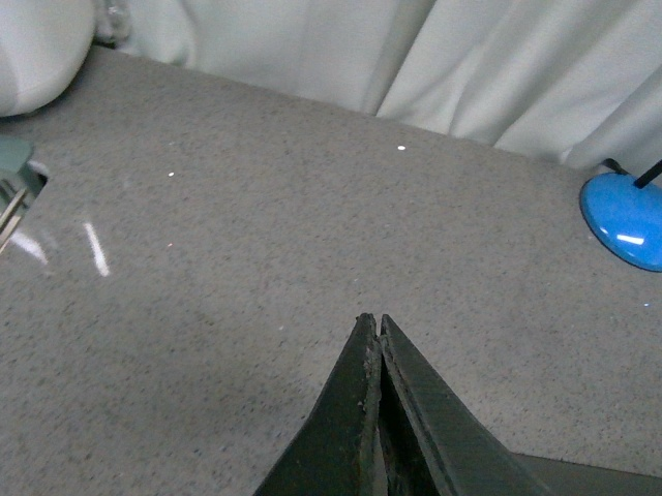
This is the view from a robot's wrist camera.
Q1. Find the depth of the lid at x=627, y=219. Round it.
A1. The camera is 48 cm from the lid at x=627, y=219.

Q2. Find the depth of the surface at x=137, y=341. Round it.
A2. The camera is 32 cm from the surface at x=137, y=341.

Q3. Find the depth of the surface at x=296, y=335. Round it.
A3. The camera is 35 cm from the surface at x=296, y=335.

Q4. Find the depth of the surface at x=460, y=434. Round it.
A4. The camera is 6 cm from the surface at x=460, y=434.

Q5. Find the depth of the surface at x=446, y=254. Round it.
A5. The camera is 42 cm from the surface at x=446, y=254.

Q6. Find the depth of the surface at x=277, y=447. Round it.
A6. The camera is 30 cm from the surface at x=277, y=447.

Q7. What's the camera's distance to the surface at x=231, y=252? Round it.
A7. The surface at x=231, y=252 sits about 37 cm away.

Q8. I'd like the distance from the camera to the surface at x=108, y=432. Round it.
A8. 28 cm from the camera.

